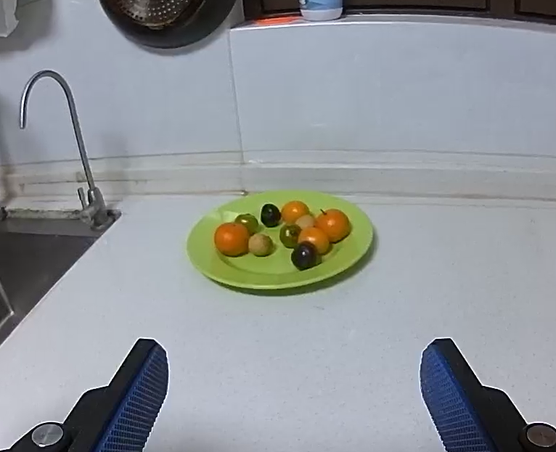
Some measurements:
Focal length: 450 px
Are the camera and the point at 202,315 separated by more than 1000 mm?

No

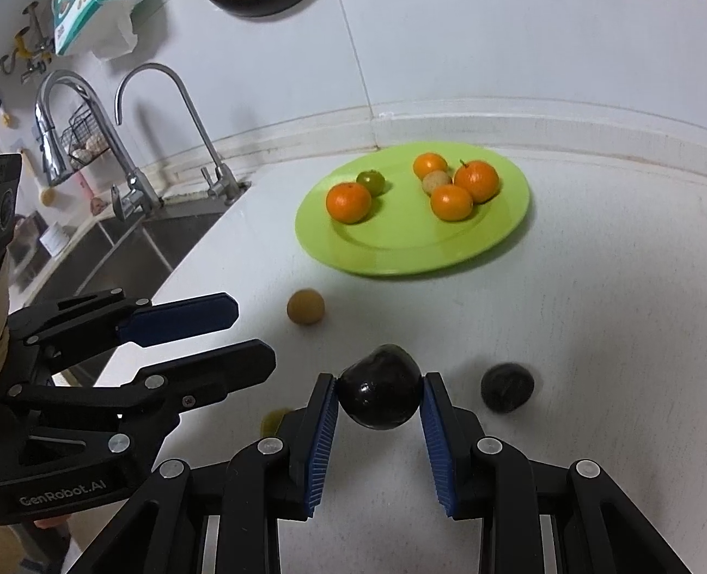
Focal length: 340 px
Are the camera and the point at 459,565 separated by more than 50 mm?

Yes

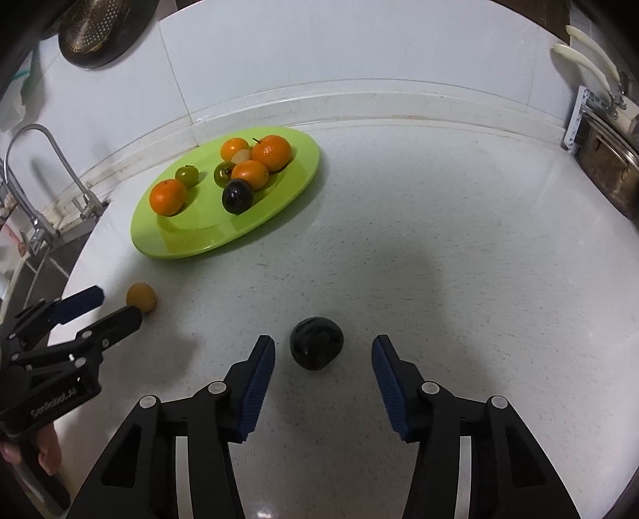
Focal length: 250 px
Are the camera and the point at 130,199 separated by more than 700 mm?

No

